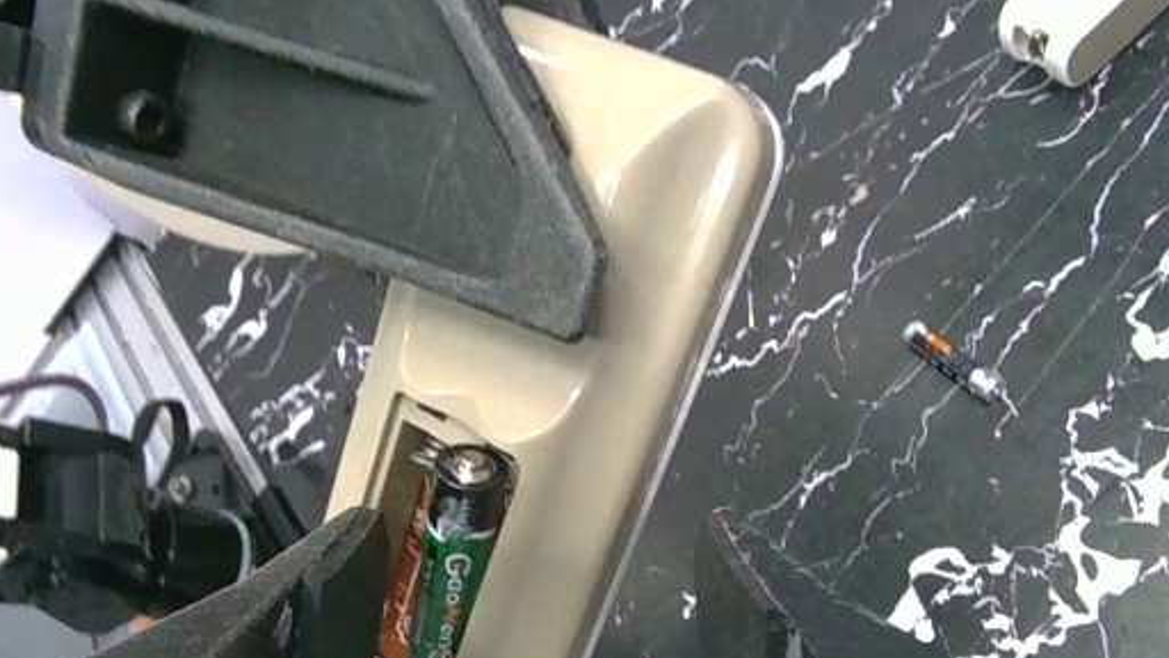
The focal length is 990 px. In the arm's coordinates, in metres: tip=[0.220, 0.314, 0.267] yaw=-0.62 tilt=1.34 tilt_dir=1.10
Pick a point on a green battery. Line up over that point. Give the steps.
Green battery: at (450, 558)
Going straight down, the gripper lands at: (534, 527)
Error right in the image ≈ -0.003 m
Error up in the image ≈ -0.007 m
Image right, in the arm's axes = (cos(yaw), sin(yaw)) = (cos(-0.62), sin(-0.62)) = (0.814, -0.581)
Image up, in the arm's axes = (-sin(yaw), cos(yaw)) = (0.581, 0.814)
Move = error right · image right + error up · image up = -0.003 · (0.814, -0.581) + (-0.007) · (0.581, 0.814) = (-0.007, -0.004) m
Target = tip + move = (0.220, 0.314) + (-0.007, -0.004) = (0.213, 0.310) m
Length of the move = √((-0.007)² + (-0.004)²) = 0.008 m
Already lined up (within 0.02 m)? 0.008 < 0.02, so yes
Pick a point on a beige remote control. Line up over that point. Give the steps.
Beige remote control: at (633, 289)
Going straight down, the gripper lands at: (534, 527)
Error right in the image ≈ 0.031 m
Error up in the image ≈ 0.021 m
Image right, in the arm's axes = (cos(yaw), sin(yaw)) = (cos(-0.62), sin(-0.62)) = (0.814, -0.581)
Image up, in the arm's axes = (-sin(yaw), cos(yaw)) = (0.581, 0.814)
Move = error right · image right + error up · image up = 0.031 · (0.814, -0.581) + 0.021 · (0.581, 0.814) = (0.037, -0.001) m
Target = tip + move = (0.220, 0.314) + (0.037, -0.001) = (0.257, 0.313) m
Length of the move = √(0.037² + (-0.001)²) = 0.037 m
Already lined up (within 0.02 m)? 0.037 ≥ 0.02, so no
